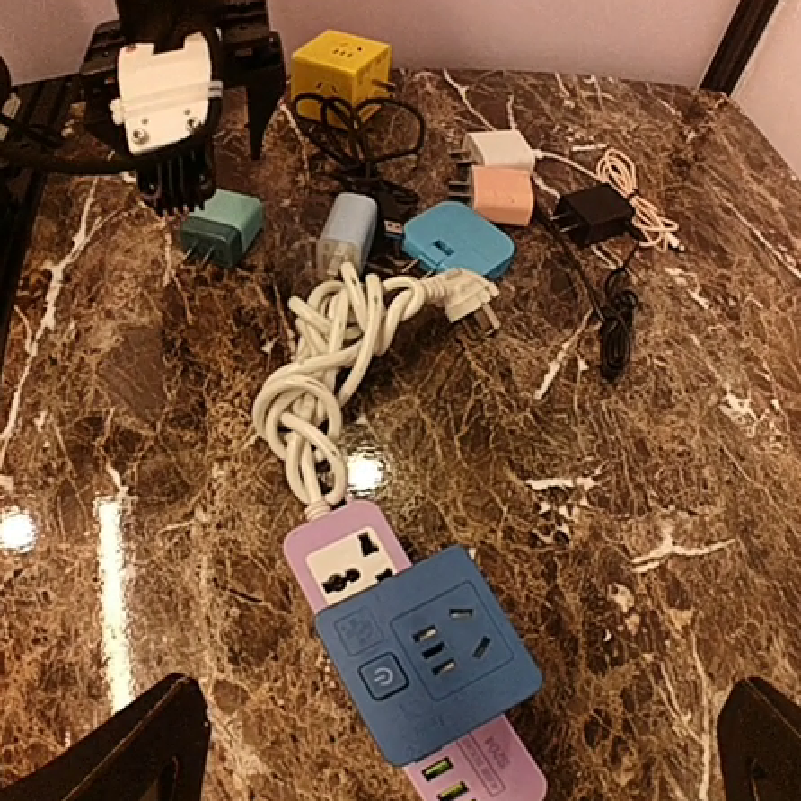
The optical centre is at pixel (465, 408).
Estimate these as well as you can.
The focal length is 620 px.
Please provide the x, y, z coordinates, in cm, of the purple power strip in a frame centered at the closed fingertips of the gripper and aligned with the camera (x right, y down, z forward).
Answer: (1.1, 9.3, 13.4)
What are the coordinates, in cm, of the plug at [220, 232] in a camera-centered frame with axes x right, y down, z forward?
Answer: (-15.0, -10.9, 34.9)
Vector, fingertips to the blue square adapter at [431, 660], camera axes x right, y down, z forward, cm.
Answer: (-1.1, 2.9, 9.5)
